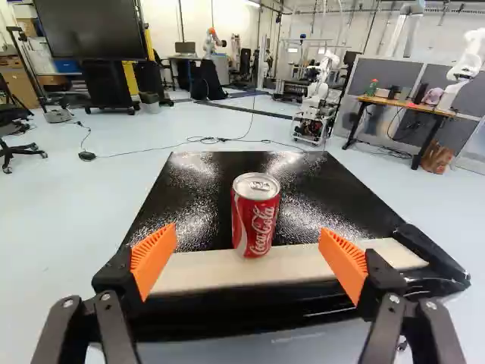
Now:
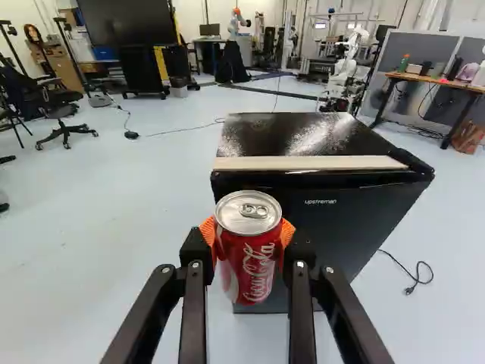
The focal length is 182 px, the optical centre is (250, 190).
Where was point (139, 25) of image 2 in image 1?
[104, 38]
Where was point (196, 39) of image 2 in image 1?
[171, 55]
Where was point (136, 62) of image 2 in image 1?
[101, 76]
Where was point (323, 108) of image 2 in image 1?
[298, 128]
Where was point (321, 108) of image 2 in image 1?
[296, 128]
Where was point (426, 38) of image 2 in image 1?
[392, 64]
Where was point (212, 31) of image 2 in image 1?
[188, 49]
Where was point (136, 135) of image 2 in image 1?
[93, 156]
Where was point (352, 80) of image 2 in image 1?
[325, 102]
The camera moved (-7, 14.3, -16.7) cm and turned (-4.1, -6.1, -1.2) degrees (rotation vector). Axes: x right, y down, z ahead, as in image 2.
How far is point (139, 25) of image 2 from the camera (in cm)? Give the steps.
Same point in image 1: (104, 38)
Lens distortion: too large to triangulate
Depth by eye: about 283.6 cm
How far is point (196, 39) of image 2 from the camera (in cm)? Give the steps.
Same point in image 1: (171, 55)
Lens distortion: small
Without the rotation = (171, 55) rotated by (4.1, 6.1, 1.2) degrees = (192, 38)
Shift in x = 192 - 196 = -4 px, too small to triangulate
Depth by eye: about 548.4 cm
